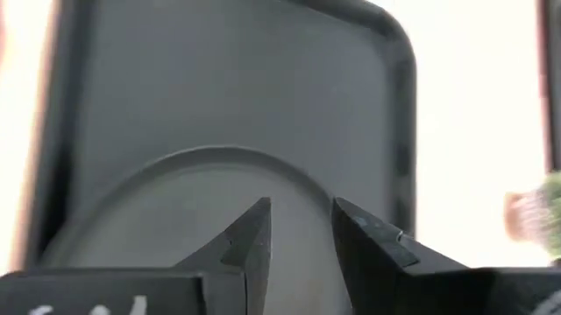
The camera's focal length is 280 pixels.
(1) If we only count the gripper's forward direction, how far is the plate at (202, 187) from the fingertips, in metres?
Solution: 0.123 metres forward.
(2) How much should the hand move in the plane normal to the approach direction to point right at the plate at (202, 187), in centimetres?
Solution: It's 7.6 centimetres to the left and 5.3 centimetres down in the gripper's frame.
